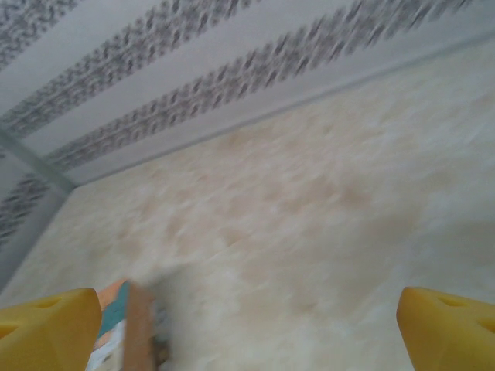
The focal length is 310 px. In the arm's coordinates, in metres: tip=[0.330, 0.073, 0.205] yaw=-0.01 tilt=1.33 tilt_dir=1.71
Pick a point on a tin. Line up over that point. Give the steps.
Tin: at (128, 328)
Where the gripper would land: below the picture
Offset right in the picture ≈ -0.211 m
Offset up in the picture ≈ 0.083 m
Picture right, in the arm's axes = (cos(yaw), sin(yaw)) = (cos(-0.01), sin(-0.01)) = (1.000, -0.010)
Picture up, in the arm's axes = (-sin(yaw), cos(yaw)) = (0.010, 1.000)
Move = offset right * picture right + offset up * picture up = -0.211 * (1.000, -0.010) + 0.083 * (0.010, 1.000) = (-0.210, 0.085) m
Goal = tip + move = (0.330, 0.073) + (-0.210, 0.085) = (0.120, 0.158) m
Length of the move = sqrt((-0.210)^2 + 0.085^2) = 0.227 m
Lined up to begin with (within 0.02 m)? 0.227 >= 0.02, so no
